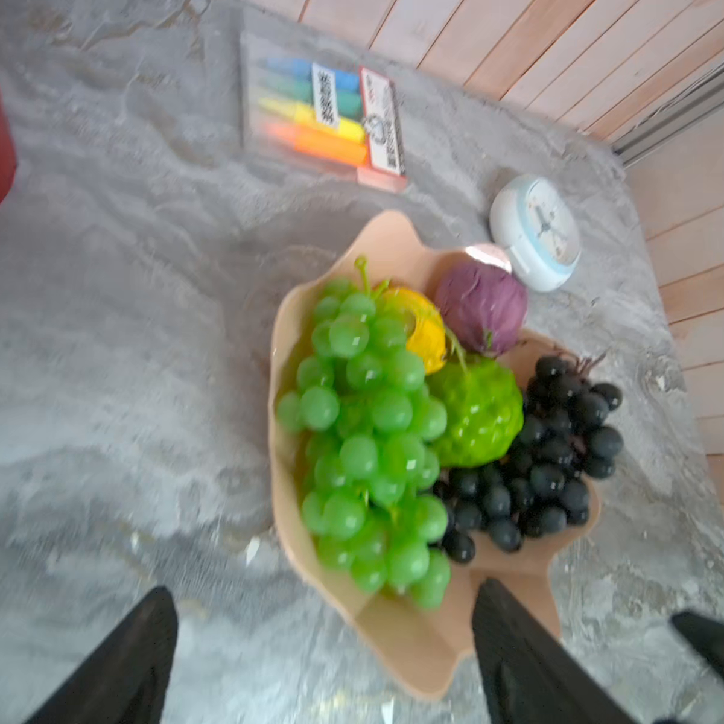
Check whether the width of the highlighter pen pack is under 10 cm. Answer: Yes
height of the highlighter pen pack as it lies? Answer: 2.0 cm
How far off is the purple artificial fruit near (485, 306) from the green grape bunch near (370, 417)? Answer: 11.9 cm
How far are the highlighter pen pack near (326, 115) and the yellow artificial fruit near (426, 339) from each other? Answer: 18.4 cm
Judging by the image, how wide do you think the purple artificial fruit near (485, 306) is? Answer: 5.9 cm
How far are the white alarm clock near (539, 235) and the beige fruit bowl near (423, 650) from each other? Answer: 35.2 cm
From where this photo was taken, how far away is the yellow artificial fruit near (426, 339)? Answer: 23.1 cm
